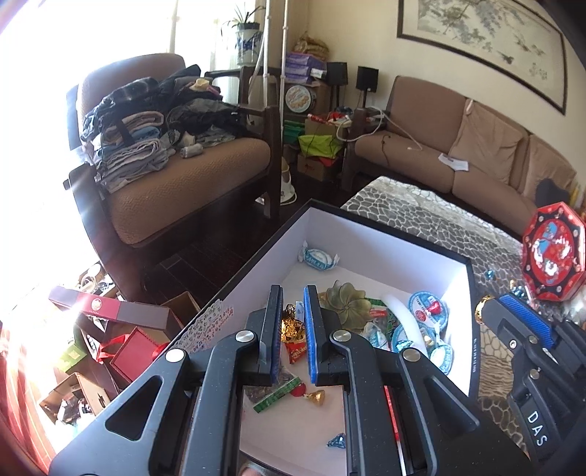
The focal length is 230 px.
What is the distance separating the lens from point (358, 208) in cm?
57.3

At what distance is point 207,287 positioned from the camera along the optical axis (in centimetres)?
81.7

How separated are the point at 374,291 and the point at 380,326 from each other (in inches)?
3.12

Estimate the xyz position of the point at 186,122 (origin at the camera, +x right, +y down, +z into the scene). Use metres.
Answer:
(-0.416, -0.451, 0.746)

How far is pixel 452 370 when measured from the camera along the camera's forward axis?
18.2cm

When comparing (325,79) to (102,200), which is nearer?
(102,200)

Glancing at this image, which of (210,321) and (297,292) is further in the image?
(297,292)

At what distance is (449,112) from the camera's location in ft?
3.749

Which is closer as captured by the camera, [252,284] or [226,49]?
[252,284]

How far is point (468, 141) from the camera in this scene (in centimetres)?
110.0

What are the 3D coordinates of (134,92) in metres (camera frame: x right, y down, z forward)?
(-0.510, -0.469, 0.490)

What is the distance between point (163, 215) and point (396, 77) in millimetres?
1887

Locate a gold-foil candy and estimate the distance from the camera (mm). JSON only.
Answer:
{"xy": [293, 328], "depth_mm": 113}

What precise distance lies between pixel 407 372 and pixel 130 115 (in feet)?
2.728

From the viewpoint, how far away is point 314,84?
154.4cm

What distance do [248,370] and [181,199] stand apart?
67.5 cm

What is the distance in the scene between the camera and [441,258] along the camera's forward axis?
29.2 centimetres

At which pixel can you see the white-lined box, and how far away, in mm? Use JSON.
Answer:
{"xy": [385, 249], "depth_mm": 339}

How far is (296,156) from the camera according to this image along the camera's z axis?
5.261 feet
